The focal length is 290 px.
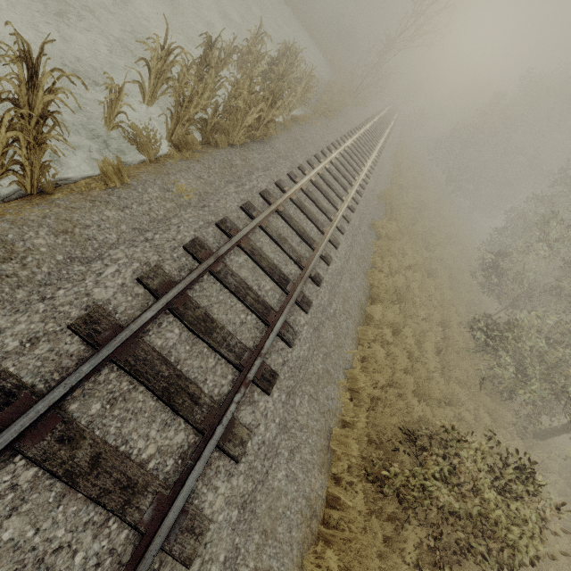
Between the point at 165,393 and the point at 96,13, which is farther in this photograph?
the point at 96,13

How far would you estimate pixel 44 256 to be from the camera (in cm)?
341

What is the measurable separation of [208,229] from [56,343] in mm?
2926

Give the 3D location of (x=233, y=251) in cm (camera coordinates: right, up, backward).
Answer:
(-98, 64, -534)

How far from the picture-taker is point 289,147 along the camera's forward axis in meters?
10.0

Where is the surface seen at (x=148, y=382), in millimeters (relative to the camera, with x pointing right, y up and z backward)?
(-1566, -1107, -3266)

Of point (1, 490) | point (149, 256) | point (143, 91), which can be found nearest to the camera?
point (1, 490)

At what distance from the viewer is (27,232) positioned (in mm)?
3424

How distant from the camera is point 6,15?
588 cm

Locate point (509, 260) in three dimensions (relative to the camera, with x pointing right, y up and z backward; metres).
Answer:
(12.87, 1.46, -16.38)

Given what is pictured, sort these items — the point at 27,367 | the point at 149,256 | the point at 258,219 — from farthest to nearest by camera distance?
the point at 258,219, the point at 149,256, the point at 27,367

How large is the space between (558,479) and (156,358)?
15471mm

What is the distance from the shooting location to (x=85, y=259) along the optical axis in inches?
146

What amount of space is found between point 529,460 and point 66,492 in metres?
6.77

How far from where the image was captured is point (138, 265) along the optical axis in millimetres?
3969

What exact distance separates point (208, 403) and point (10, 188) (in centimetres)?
435

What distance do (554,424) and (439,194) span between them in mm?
22896

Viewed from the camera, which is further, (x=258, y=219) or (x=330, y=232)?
(x=330, y=232)

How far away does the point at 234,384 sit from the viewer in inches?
158

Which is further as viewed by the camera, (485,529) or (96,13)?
(96,13)

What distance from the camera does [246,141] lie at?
852cm

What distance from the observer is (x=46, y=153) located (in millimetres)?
4906
